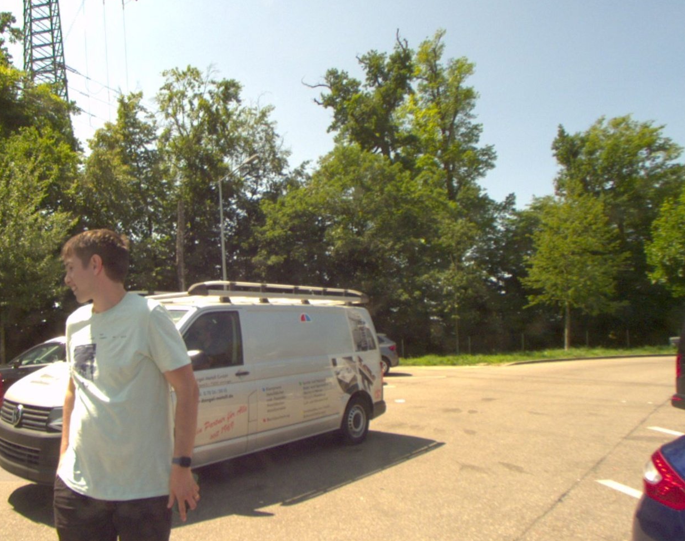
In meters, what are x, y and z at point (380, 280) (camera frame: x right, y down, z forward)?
(1.88, 0.68, 31.03)

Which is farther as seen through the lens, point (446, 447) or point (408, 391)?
point (408, 391)

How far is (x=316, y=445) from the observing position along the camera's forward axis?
6078mm

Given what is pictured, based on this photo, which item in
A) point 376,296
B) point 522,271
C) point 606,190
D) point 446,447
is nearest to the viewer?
point 446,447

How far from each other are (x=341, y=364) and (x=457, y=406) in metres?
5.62

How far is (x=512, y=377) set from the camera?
17806 millimetres

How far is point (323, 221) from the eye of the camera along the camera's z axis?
101 feet

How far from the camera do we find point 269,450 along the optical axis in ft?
17.2

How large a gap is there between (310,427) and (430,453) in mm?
2008

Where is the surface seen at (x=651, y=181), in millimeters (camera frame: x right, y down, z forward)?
(22344, -6206, 46254)

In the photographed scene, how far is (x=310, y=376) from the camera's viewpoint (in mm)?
5998

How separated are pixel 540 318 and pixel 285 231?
65.8ft

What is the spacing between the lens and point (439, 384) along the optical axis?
15836mm

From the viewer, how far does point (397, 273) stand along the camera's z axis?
29.7 metres

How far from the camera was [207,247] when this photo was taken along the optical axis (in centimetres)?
2931

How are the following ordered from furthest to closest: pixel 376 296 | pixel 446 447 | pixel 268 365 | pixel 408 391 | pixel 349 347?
pixel 376 296
pixel 408 391
pixel 446 447
pixel 349 347
pixel 268 365

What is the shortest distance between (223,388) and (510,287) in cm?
3568

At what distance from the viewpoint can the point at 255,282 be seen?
2712 cm

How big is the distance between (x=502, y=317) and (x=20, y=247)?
102 feet

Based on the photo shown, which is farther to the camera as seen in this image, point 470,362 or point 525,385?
point 470,362

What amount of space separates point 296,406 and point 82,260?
18469mm

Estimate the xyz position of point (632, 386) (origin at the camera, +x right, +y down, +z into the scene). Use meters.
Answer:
(7.43, 3.21, 15.34)

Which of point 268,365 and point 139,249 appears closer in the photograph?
point 268,365
